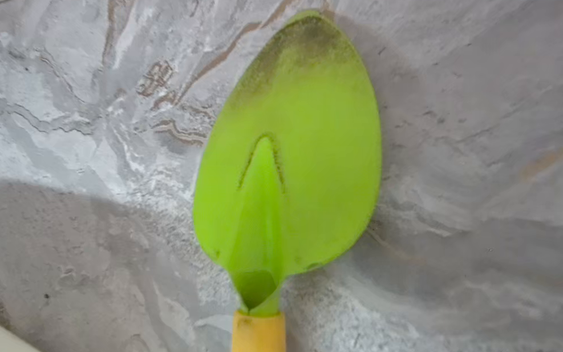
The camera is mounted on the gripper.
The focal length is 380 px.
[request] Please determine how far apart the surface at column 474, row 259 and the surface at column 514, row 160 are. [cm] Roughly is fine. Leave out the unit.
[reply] 3
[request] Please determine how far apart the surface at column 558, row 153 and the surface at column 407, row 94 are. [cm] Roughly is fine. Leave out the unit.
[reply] 4
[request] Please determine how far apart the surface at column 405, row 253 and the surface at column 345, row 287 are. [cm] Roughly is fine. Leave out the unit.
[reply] 2
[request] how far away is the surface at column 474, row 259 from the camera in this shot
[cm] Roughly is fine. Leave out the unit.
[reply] 12
